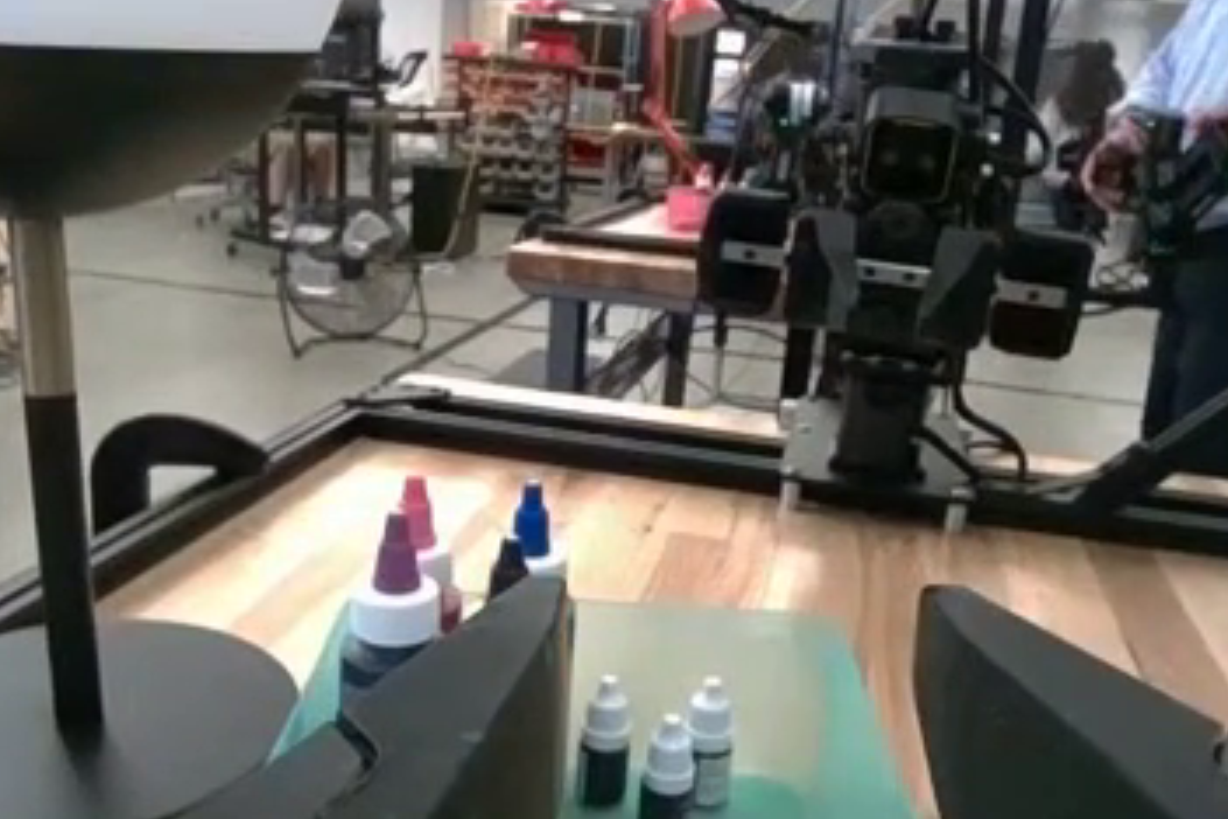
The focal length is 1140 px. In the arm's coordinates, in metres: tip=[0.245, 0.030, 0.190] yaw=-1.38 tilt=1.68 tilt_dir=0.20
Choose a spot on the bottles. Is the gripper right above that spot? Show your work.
Bottles: at (652, 764)
Where the gripper would land: below the image
Offset right in the image ≈ -0.001 m
Offset up in the image ≈ 0.261 m
Image right, in the arm's axes = (cos(yaw), sin(yaw)) = (cos(-1.38), sin(-1.38)) = (0.190, -0.982)
Image up, in the arm's axes = (-sin(yaw), cos(yaw)) = (0.982, 0.190)
Move = offset right * image right + offset up * image up = -0.001 * (0.190, -0.982) + 0.261 * (0.982, 0.190) = (0.256, 0.051) m
Goal = tip + move = (0.245, 0.030) + (0.256, 0.051) = (0.501, 0.081) m
Length of the move = sqrt(0.256^2 + 0.051^2) = 0.261 m
Lined up (within 0.02 m)? 0.261 >= 0.02, so no
